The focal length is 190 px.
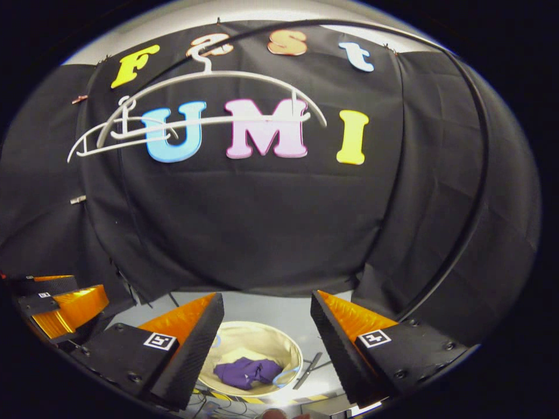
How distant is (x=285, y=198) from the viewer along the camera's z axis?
0.863 meters

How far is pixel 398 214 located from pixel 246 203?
33.67 inches

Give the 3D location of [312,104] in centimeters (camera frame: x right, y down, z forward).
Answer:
(5.5, -18.8, 25.0)

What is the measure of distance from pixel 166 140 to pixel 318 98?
70.1cm

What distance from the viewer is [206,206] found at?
2.699 feet

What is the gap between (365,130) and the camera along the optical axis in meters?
0.768

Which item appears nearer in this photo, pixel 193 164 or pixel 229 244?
pixel 193 164

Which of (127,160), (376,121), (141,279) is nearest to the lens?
(127,160)

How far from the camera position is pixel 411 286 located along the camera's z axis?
81.5 centimetres

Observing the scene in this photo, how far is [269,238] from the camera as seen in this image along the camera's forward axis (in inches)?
37.20

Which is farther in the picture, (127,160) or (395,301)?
(395,301)

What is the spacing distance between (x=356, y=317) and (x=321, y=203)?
2.731 ft

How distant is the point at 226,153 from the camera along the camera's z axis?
2.416ft

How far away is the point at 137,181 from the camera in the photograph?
0.708 m

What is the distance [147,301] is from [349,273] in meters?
1.442

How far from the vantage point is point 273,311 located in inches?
39.40

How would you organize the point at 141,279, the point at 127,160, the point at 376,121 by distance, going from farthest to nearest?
the point at 141,279
the point at 376,121
the point at 127,160

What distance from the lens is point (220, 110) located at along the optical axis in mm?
648

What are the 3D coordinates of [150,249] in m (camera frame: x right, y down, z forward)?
(-0.743, 0.265, 0.872)

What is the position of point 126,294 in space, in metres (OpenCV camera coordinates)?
(-1.088, 0.697, 0.862)

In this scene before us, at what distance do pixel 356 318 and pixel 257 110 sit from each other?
805 millimetres

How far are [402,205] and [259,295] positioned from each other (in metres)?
1.085

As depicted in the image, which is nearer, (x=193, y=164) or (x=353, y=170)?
(x=193, y=164)
